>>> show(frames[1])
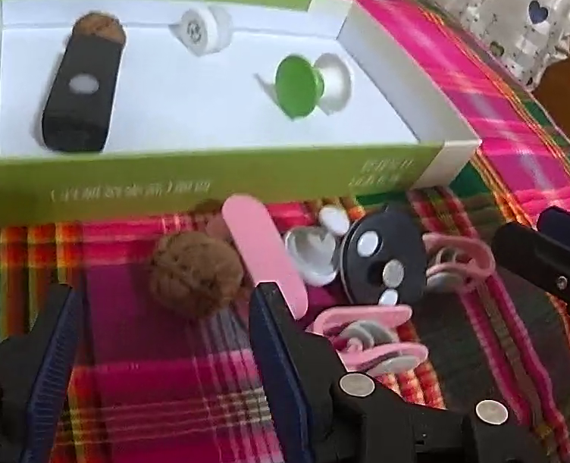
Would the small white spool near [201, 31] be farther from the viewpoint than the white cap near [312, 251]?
Yes
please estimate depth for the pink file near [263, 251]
0.16 m
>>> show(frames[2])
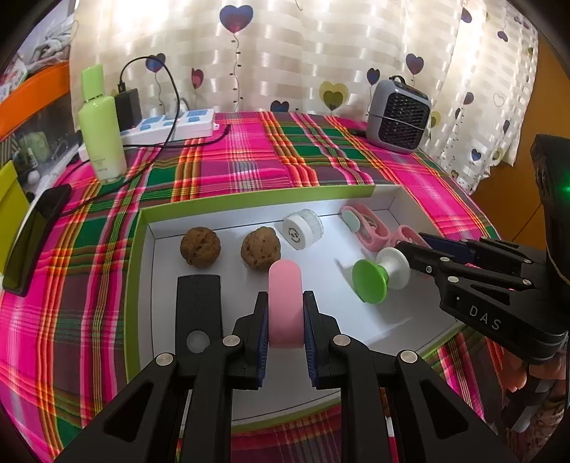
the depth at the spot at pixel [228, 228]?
0.18 m
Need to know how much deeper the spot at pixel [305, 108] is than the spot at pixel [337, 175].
0.19 m
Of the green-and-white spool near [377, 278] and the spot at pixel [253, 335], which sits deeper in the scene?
The green-and-white spool near [377, 278]
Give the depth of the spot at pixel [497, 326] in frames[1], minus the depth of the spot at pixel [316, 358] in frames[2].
0.14 m
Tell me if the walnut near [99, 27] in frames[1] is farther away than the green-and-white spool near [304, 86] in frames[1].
No
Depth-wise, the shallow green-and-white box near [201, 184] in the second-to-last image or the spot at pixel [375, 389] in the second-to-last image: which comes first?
The spot at pixel [375, 389] in the second-to-last image
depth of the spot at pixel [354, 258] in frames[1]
0.17 m
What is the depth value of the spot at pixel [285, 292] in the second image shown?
0.11 m
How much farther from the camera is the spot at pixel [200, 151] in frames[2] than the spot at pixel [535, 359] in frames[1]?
0.05 m
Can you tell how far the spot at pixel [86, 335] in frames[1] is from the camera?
0.14 m
